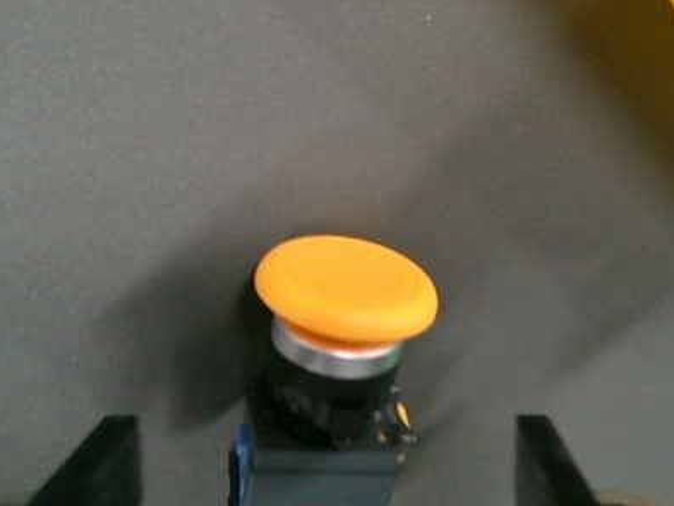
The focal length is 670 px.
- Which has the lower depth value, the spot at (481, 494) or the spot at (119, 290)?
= spot at (119, 290)
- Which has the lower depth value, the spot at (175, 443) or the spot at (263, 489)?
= spot at (263, 489)
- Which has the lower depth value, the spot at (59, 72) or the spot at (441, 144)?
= spot at (59, 72)
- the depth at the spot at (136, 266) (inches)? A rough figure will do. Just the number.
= 6
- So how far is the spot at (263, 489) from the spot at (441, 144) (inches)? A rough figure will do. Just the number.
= 3
